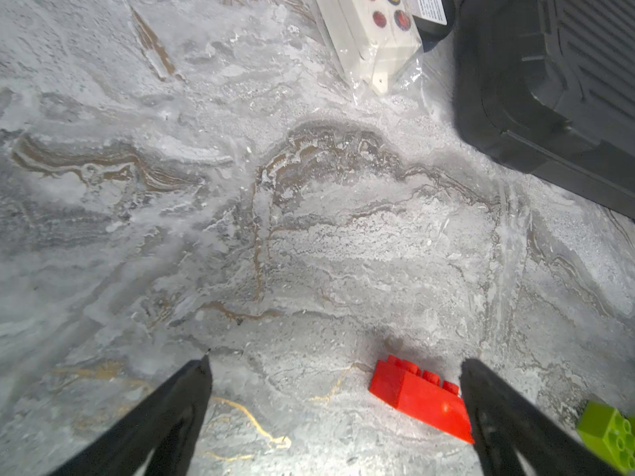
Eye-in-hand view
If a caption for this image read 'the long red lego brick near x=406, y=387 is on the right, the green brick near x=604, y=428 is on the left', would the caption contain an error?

yes

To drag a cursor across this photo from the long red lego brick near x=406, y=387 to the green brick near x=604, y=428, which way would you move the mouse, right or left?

right

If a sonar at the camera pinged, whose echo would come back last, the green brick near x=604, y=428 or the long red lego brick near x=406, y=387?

the green brick

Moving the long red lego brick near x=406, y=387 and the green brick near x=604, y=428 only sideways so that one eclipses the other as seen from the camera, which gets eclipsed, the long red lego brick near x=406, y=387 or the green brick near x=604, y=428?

the green brick

